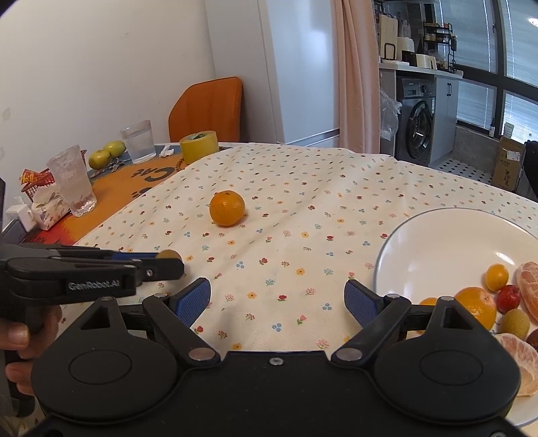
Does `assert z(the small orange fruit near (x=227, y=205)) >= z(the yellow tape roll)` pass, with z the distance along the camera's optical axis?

no

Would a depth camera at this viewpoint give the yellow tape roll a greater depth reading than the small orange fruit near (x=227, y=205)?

yes

